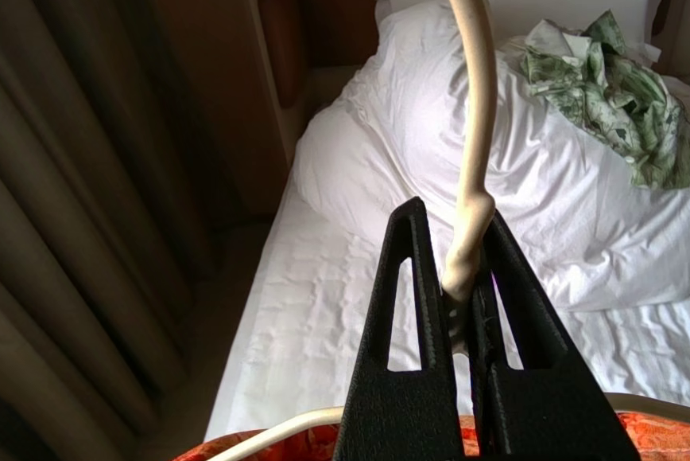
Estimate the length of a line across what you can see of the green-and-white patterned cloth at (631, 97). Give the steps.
Real size ≈ 16.8 cm
Opposite edges: (587, 132), (659, 76)
Size in pixels = √((659 − 587)² + (132 − 76)²) = 91 px
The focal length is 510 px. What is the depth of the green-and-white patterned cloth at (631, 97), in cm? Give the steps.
Distance = focal length × real size ÷ size in pixels = 510 × 16.8 ÷ 91 = 94.2 cm
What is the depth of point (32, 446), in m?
1.441
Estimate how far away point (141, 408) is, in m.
1.517
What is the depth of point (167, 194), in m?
1.793
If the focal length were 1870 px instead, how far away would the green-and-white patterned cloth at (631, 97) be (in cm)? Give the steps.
Distance = focal length × real size ÷ size in pixels = 1870 × 16.8 ÷ 91 = 345.2 cm
